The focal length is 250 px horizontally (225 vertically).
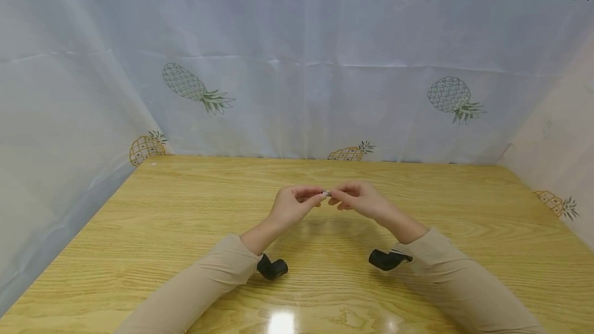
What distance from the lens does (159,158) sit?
709mm

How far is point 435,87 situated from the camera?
562 millimetres

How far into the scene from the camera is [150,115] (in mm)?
636

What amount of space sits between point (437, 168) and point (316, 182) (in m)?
0.351

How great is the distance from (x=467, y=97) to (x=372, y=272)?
481 millimetres

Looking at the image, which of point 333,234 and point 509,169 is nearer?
point 333,234

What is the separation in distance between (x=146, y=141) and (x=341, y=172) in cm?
51.4

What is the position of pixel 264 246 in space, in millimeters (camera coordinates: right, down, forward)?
(-49, 133, 387)

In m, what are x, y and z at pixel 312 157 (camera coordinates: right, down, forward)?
(0.045, -0.030, 0.710)

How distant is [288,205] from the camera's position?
415 millimetres

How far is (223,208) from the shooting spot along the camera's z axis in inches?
22.09

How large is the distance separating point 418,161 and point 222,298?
23.73 inches

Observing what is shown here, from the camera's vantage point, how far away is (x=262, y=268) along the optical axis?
1.286 feet

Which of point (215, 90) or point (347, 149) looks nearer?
point (215, 90)

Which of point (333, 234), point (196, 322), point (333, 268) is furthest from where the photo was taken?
point (333, 234)

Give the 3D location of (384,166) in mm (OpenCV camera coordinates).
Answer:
(243, 0, 684)

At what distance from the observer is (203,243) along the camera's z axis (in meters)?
0.488

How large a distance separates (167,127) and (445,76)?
0.678m

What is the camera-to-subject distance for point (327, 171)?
0.669 metres

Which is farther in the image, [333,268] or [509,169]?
[509,169]

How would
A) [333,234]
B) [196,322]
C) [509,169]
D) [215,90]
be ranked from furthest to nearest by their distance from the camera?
[509,169] > [215,90] > [333,234] > [196,322]

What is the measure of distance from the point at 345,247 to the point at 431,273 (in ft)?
0.549

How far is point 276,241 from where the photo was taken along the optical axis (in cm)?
48.7
